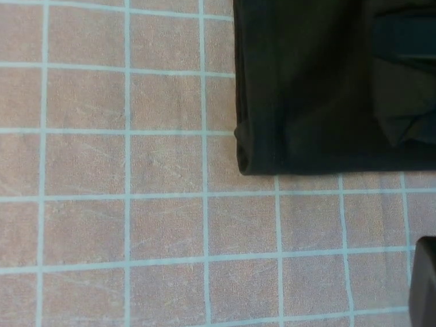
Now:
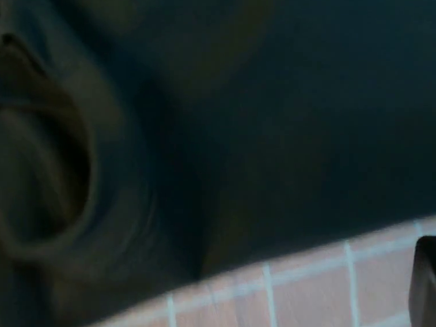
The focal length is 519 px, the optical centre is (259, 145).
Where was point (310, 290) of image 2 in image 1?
[431, 203]
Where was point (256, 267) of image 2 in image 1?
[394, 178]
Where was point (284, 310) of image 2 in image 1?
[412, 211]
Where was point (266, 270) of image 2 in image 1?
[401, 181]
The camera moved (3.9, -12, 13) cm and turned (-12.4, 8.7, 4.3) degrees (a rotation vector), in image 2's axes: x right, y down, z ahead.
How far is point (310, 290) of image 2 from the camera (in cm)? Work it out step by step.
Match in image 1: (431, 203)
Lens distortion: small
Corrected for the turn = (431, 203) rotated by (12.4, -8.7, -4.3) degrees = (347, 80)
Disparity in y = 80 - 290 = -210 px
Pixels from centre = 80 - 145 = -65 px
Depth = (focal length × move down - pixels from centre × move ahead) / disparity = (519 × (-12) - (-65) × 13) / (-210) = (-6228 - (-845)) / (-210) = -5383 / (-210) = 25.6 cm
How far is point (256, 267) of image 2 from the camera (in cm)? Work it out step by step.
Match in image 1: (394, 178)
Lens distortion: small
Corrected for the turn = (394, 178) rotated by (12.4, -8.7, -4.3) degrees = (311, 58)
Disparity in y = 58 - 267 = -209 px
Pixels from centre = 58 - 145 = -87 px
Depth = (focal length × move down - pixels from centre × move ahead) / disparity = (519 × (-12) - (-87) × 13) / (-209) = (-6228 - (-1131)) / (-209) = -5097 / (-209) = 24.4 cm
